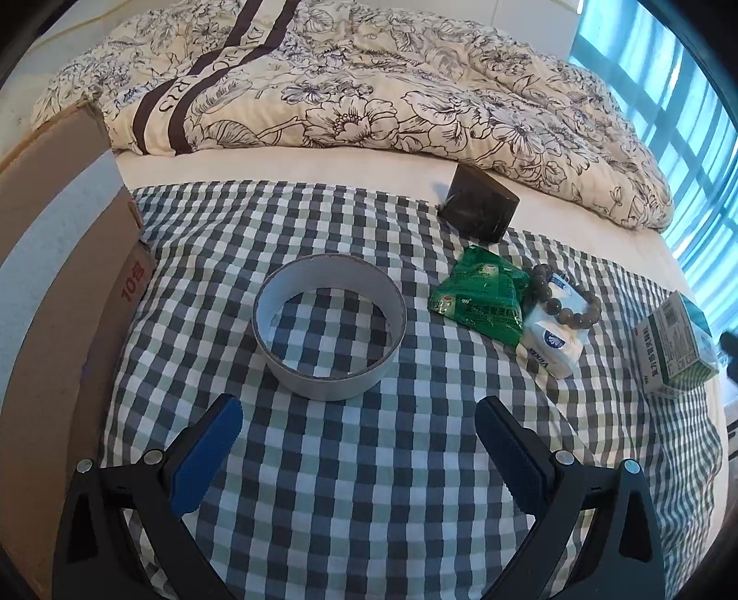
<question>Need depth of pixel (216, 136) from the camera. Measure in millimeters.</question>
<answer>287 millimeters</answer>
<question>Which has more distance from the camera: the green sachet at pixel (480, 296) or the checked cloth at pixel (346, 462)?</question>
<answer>the green sachet</answer>
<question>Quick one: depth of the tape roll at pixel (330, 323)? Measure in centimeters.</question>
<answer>17.3 centimeters</answer>
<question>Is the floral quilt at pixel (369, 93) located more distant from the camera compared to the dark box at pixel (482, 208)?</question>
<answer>yep</answer>
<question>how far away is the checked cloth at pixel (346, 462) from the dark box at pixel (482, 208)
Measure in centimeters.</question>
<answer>21.0 centimeters</answer>
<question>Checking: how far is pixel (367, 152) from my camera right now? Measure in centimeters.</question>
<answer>30.2 centimeters</answer>
